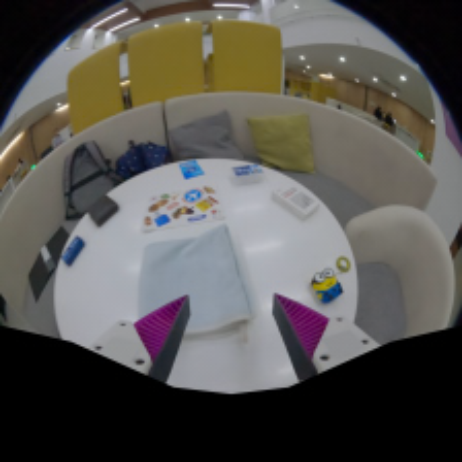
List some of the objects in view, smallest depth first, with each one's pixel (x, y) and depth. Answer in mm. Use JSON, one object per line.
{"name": "yellow minion toy", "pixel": [326, 285], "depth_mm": 290}
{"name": "light blue cloth", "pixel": [203, 269], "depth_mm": 339}
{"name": "green tape roll", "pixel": [343, 262], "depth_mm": 350}
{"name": "white box", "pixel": [298, 201], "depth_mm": 457}
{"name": "colorful sticker sheet", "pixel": [199, 205], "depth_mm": 483}
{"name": "blue and white box", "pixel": [252, 174], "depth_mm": 530}
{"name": "blue packet", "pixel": [190, 170], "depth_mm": 614}
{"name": "yellow green pillow", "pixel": [281, 141], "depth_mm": 1019}
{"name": "gray pillow", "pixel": [205, 137], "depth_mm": 1022}

